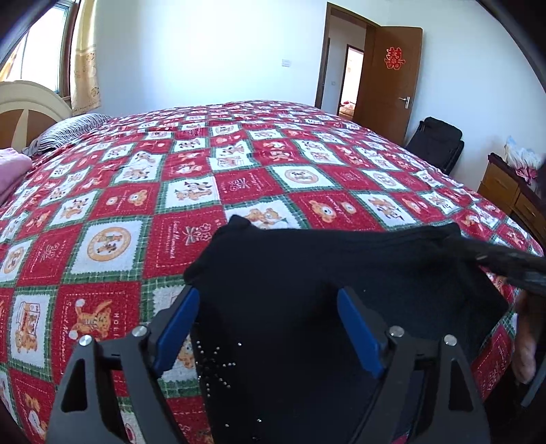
Q: Which of the point at [400, 109] and the point at [377, 213] is at the front, depth-wise? Return JSON.
A: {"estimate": "point at [377, 213]"}
Q: Measured from the camera, is the point at [102, 237] farther than the point at [144, 99]? Return JSON.
A: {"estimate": false}
Q: I'd like to know which is nearer the camera: the point at [366, 108] or the point at [263, 394]. Return JSON.
A: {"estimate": "point at [263, 394]"}
Q: Find the distance between the point at [410, 168] and the camera. [centimetres] Return JSON.
A: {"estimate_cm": 47.6}
